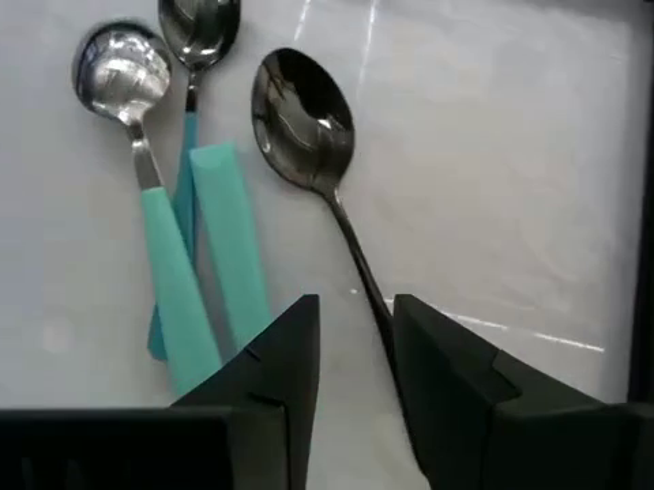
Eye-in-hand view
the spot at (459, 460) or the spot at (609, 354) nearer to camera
spot at (459, 460)
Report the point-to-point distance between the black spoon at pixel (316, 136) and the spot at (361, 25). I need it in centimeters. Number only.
5.9
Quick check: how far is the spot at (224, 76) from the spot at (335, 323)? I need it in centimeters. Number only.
11.4
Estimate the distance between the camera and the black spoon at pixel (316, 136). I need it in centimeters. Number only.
18.0
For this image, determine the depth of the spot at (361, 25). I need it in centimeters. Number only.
19.6
